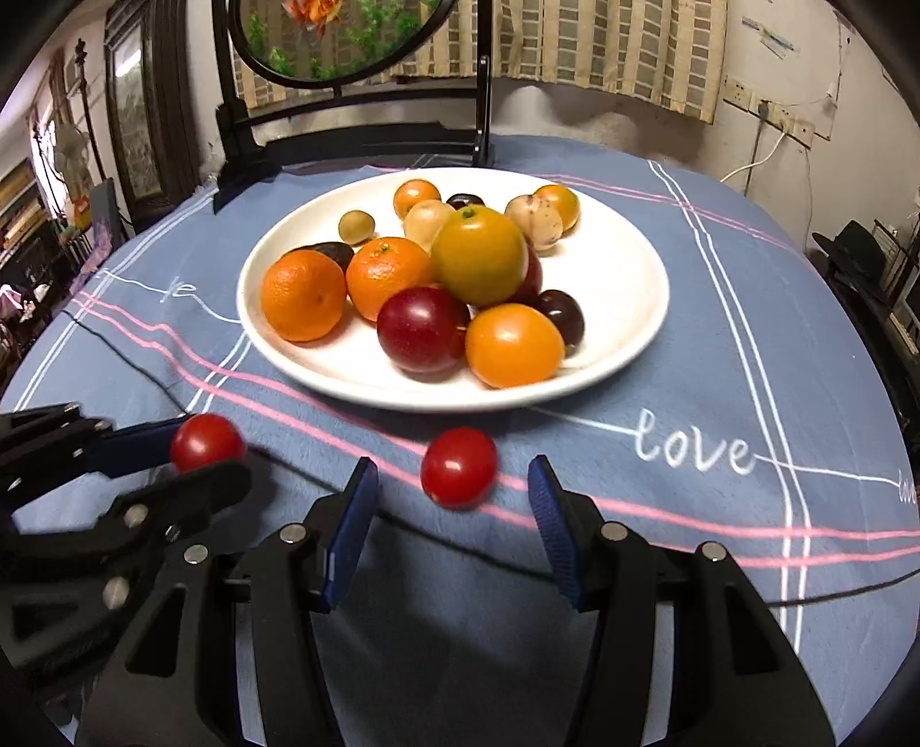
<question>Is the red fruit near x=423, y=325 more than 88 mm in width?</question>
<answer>No.</answer>
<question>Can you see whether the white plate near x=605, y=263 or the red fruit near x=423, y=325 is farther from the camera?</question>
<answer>The white plate.</answer>
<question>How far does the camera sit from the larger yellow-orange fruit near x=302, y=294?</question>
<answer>About 14.6 cm.</answer>
